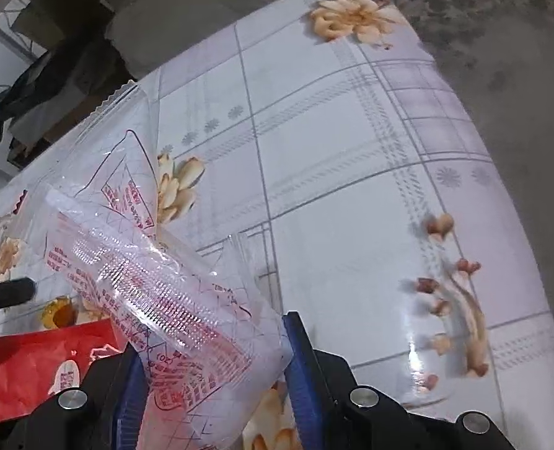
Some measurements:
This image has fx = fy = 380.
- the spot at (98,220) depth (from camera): 11 centimeters
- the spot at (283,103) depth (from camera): 30 centimeters
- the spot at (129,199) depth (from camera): 11 centimeters
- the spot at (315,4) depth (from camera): 34 centimeters
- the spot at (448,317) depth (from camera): 18 centimeters
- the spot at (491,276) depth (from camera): 17 centimeters
